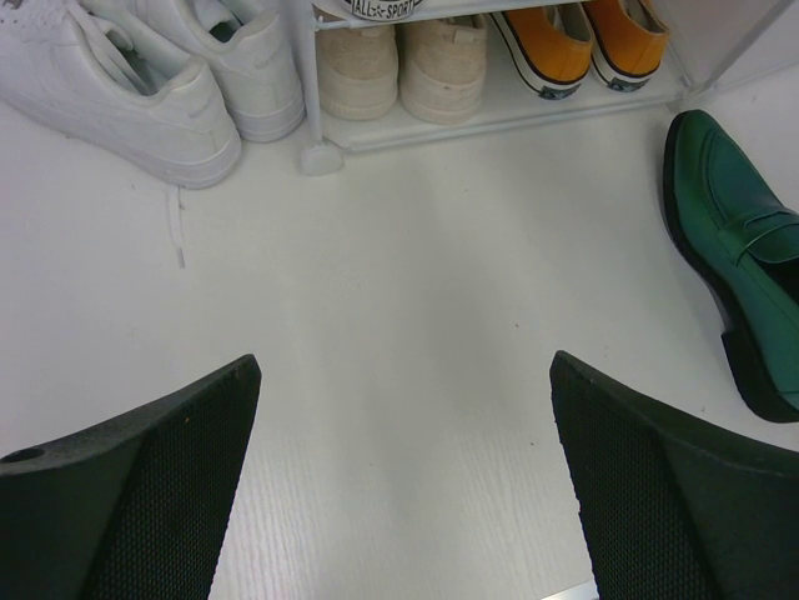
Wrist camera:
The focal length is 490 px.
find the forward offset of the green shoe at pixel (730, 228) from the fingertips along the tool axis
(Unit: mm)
232 mm in the pointing direction.

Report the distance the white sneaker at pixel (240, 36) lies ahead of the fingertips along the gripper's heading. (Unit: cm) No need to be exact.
30 cm from the fingertips.

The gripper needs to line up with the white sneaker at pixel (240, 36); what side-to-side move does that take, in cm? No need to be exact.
12 cm left, roughly.

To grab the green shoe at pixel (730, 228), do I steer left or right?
Going by the photo, right.

